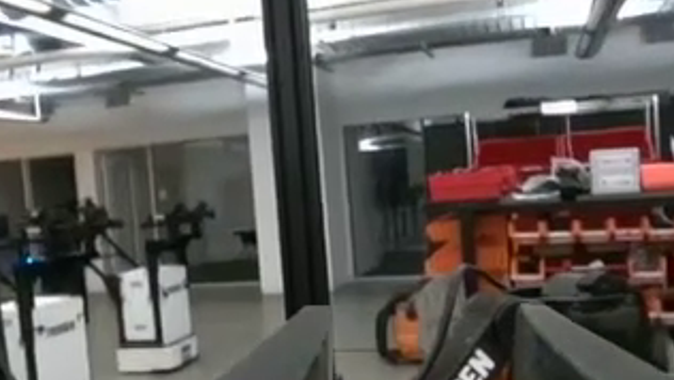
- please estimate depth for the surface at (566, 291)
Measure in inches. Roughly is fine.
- 21 in
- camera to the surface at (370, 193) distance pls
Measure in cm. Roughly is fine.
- 519 cm
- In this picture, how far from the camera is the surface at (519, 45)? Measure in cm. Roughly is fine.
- 514 cm
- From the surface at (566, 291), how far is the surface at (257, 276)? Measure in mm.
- 4839 mm
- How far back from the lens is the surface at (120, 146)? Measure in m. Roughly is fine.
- 5.35 m
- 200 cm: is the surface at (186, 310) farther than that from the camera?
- Yes
